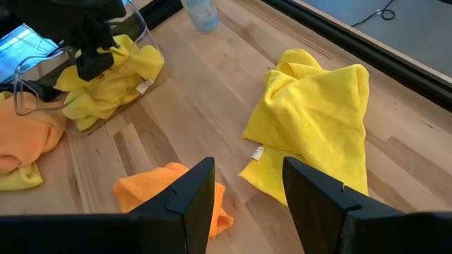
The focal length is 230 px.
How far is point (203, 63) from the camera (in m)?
0.45
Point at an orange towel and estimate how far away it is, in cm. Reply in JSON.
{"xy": [30, 132], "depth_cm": 42.8}
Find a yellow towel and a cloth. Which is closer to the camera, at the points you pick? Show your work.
Yellow towel: at (109, 92), depth ~ 40.7 cm
Cloth: at (305, 125), depth ~ 29.2 cm
Depths: 29.2 < 40.7
Closer: cloth
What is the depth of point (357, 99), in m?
0.28
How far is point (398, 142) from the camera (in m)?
0.28
